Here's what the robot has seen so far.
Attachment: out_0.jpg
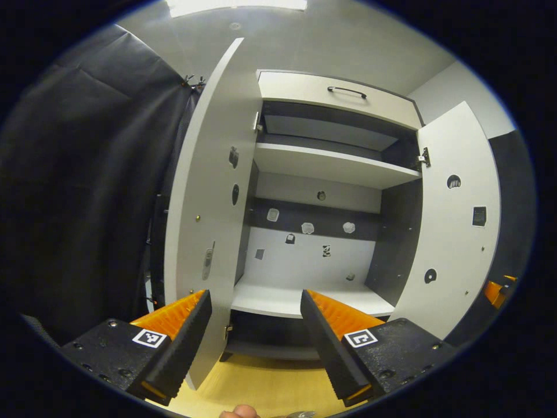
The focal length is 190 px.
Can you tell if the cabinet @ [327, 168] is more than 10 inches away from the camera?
Yes

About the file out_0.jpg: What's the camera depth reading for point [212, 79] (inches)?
6.1

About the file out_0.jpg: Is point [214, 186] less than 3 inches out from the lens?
No

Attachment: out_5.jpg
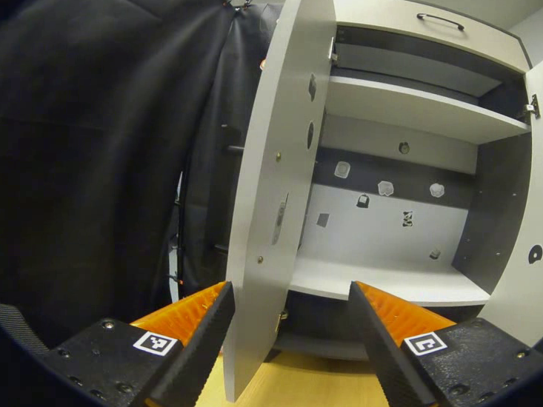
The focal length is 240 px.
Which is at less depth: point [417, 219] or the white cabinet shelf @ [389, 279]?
white cabinet shelf @ [389, 279]

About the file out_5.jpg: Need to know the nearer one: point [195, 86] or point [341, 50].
point [341, 50]

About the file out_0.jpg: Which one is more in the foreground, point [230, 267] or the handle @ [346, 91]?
point [230, 267]

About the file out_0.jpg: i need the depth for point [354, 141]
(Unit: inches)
24.6

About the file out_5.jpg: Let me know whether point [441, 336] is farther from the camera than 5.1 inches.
No

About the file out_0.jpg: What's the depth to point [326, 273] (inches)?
25.5

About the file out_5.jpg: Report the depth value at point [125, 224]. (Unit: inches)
23.4

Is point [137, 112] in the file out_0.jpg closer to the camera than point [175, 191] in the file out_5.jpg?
Yes

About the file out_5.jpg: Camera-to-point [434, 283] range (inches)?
18.0

